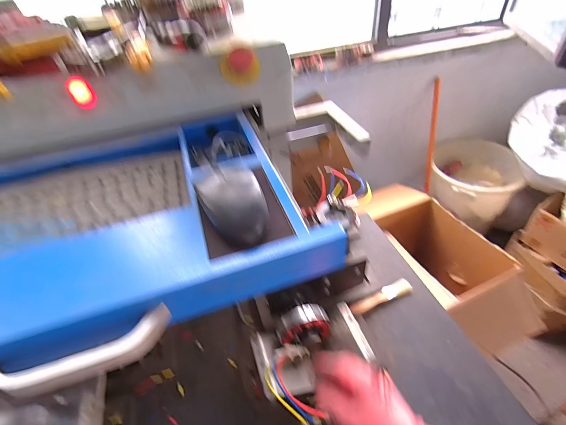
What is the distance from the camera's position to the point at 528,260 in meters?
1.231

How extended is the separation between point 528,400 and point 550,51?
1.224m

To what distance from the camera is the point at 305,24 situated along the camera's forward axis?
1388 millimetres

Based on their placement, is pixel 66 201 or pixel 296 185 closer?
pixel 66 201

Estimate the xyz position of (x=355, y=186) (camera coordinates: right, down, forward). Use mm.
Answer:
(195, -70, 837)

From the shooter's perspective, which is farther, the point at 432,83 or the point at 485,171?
the point at 485,171

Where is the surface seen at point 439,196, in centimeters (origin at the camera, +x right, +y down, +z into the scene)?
(71.5, -7.1, 142.8)

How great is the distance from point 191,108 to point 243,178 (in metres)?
0.216

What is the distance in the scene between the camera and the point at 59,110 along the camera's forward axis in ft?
1.383

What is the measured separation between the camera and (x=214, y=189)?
29.8 centimetres

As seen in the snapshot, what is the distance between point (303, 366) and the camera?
1.660 feet

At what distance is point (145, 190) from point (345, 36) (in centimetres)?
128.9

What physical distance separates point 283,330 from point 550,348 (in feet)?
4.159

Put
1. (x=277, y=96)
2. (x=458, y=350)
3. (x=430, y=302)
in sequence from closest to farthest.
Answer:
1. (x=277, y=96)
2. (x=458, y=350)
3. (x=430, y=302)

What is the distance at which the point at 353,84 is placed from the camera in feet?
4.183

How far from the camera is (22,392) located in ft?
0.769

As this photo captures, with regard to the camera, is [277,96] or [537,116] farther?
[537,116]

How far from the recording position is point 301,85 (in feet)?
4.100

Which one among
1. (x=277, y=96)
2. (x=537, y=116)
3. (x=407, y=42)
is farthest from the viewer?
(x=407, y=42)

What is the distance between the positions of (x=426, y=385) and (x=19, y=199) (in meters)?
0.643

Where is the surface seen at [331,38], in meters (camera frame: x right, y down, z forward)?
(0.216, -0.766, 1.379)

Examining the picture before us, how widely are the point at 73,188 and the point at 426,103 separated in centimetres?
139.7

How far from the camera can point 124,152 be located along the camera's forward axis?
427 mm
